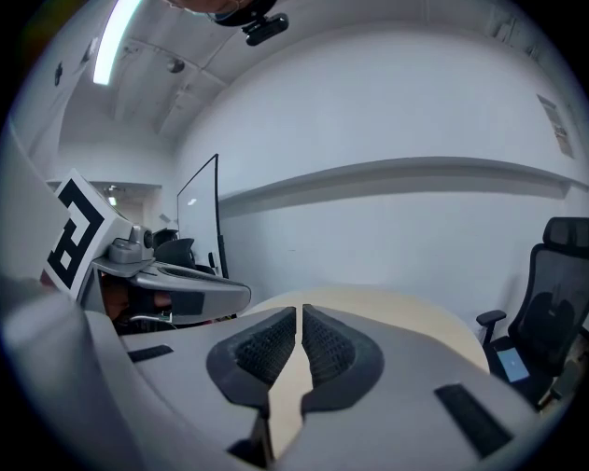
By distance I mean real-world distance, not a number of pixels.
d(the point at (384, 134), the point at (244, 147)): 113 cm
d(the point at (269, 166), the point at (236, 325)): 111 cm
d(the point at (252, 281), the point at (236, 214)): 72 cm
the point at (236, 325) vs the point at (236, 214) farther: the point at (236, 214)
